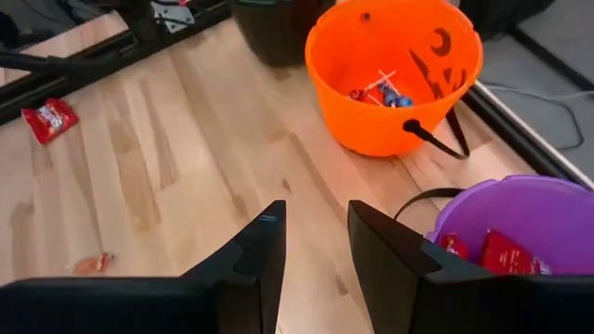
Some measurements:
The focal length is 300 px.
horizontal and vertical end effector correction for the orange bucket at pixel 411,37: Right: 138 mm; up: 73 mm.
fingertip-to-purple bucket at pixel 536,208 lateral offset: Right: 197 mm.
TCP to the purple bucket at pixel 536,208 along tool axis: 132 mm.
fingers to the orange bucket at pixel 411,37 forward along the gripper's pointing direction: 323 mm.
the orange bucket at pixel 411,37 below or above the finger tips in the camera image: Above.
